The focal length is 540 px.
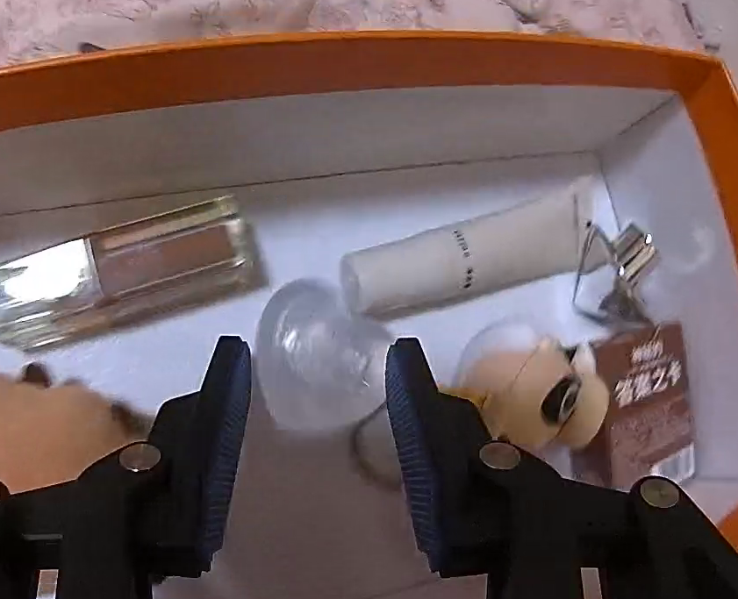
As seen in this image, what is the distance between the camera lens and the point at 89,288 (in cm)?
11.6

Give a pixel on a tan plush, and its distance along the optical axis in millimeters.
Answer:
[18, 438], 98 millimeters

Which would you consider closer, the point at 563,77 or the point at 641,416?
the point at 563,77

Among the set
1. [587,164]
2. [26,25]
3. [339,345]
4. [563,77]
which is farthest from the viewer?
[26,25]

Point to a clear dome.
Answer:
(317,376)

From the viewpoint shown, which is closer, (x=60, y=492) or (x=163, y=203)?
(x=60, y=492)

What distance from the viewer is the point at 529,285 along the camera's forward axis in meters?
0.163

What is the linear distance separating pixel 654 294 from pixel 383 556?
0.117m

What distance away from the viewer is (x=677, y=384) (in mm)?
151

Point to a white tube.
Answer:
(465,253)

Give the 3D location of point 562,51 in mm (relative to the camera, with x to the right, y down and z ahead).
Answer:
(44, -53, 106)

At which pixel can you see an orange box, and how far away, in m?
[229,69], 0.088 m

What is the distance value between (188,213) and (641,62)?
12.2 centimetres

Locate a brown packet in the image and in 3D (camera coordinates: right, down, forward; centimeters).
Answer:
(649, 402), at (8.6, 3.4, 14.7)

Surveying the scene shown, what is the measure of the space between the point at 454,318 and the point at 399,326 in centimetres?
1.7

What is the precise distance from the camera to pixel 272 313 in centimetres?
14.1

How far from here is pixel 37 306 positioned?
4.53 inches

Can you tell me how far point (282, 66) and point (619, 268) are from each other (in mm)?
118

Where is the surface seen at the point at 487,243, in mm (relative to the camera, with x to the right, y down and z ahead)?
(34, -15, 151)

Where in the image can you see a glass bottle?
(115, 271)

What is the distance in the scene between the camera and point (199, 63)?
0.084m

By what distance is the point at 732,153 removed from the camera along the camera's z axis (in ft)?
0.409

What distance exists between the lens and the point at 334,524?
13.8 cm
